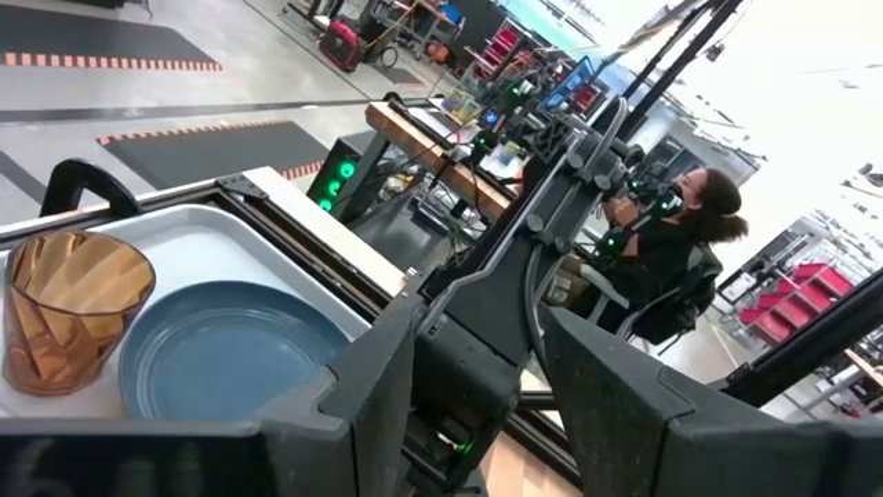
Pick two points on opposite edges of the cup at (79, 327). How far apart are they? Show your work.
Real span: about 12.8 cm
Opposite edges: (79, 232), (79, 388)
Span in the image = 388 - 232 = 156 px
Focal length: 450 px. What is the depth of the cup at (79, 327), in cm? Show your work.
Distance = focal length * real span / span in the image = 450 * 12.8 / 156 = 36.9 cm
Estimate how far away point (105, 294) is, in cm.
36.4
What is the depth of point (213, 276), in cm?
55.2
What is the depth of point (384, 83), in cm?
525.3
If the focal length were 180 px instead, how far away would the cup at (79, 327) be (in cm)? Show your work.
Distance = focal length * real span / span in the image = 180 * 12.8 / 156 = 14.8 cm
